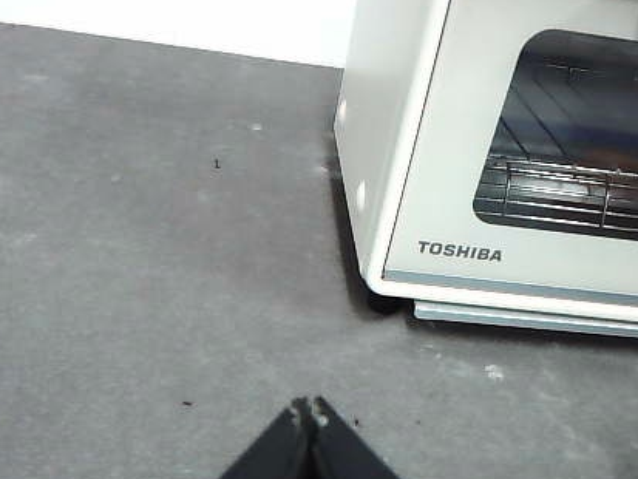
<question>i need the depth for pixel (234, 291)
A) 52.2 cm
B) 36.9 cm</question>
<answer>B)</answer>
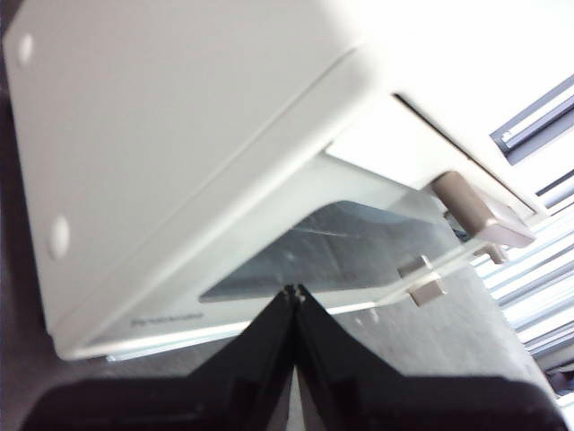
<question>i need the depth for pixel (239, 180)
A) 11.8 cm
B) 17.8 cm</question>
<answer>A)</answer>
